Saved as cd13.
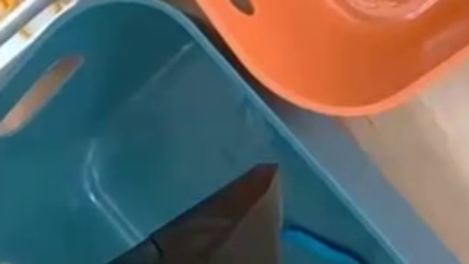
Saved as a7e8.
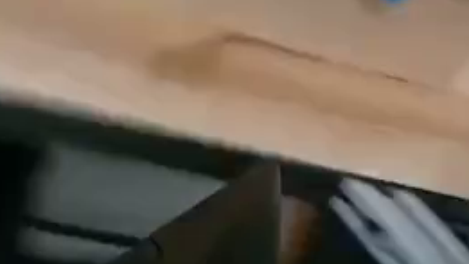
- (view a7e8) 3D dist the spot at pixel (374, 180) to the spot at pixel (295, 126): 4 cm
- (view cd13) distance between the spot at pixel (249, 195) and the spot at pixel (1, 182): 19 cm
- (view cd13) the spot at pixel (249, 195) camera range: 9 cm
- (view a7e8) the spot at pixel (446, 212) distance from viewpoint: 22 cm
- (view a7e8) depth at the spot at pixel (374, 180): 22 cm
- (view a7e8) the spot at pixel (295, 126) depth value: 21 cm
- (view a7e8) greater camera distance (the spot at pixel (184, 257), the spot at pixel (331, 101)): the spot at pixel (331, 101)
